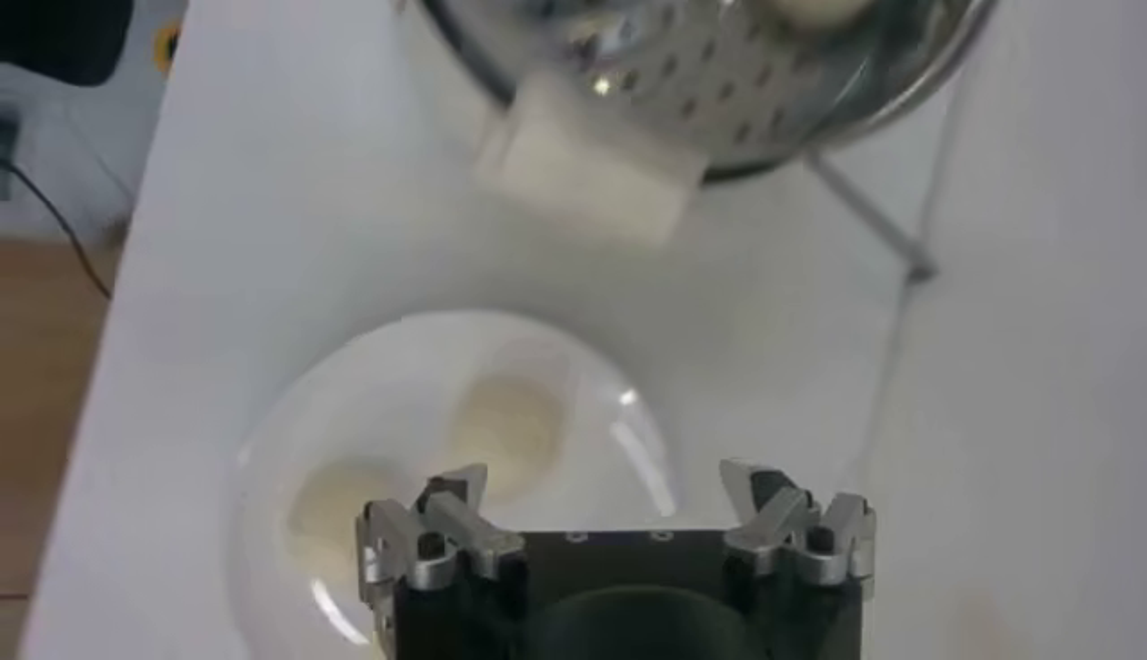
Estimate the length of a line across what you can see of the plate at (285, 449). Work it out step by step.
Physical span ≈ 29.9 cm
Edge pixels: (228, 555), (636, 386)
Span in pixels = √((636 − 228)² + (555 − 386)²) = 442 px
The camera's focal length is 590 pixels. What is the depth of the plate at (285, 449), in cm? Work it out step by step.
Distance from the camera = focal length × physical span / span in pixels = 590 × 29.9 / 442 = 39.9 cm
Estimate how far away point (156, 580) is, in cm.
37.5
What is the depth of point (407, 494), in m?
0.410
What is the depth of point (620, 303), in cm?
44.0
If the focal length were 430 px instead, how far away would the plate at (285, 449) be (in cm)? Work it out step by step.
Distance from the camera = focal length × physical span / span in pixels = 430 × 29.9 / 442 = 29.1 cm
